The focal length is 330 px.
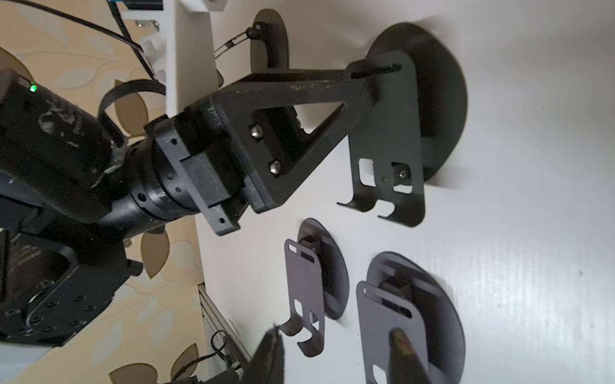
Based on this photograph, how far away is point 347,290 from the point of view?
273mm

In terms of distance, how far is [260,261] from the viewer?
1.437ft

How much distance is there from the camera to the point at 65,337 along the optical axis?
264 millimetres

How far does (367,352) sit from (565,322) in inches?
5.10

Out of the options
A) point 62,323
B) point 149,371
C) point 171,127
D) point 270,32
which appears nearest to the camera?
point 171,127

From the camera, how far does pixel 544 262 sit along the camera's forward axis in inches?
5.38

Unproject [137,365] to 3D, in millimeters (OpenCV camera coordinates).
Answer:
(-377, 361, 802)

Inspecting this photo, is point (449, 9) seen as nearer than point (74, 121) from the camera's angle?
Yes

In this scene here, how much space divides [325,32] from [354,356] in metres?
0.246

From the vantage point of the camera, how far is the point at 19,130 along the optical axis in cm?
18.2

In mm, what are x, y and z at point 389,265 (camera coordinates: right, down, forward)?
(57, 45, 222)

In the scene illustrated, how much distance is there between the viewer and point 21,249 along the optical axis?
23.6 cm

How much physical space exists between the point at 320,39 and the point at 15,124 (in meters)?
0.184

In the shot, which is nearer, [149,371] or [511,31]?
[511,31]

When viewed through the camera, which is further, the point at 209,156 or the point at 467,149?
the point at 209,156

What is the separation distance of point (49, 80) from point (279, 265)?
59.2 centimetres

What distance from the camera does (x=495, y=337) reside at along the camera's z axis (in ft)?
0.545

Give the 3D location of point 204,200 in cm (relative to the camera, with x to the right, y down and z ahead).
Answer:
(-5.8, 0.4, 19.5)

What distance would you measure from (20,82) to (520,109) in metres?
0.250

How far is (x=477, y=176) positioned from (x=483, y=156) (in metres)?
0.010

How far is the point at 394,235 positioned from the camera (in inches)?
8.37

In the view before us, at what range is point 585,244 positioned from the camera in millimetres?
122

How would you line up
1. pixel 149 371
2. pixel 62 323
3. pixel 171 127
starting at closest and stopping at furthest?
pixel 171 127 < pixel 62 323 < pixel 149 371
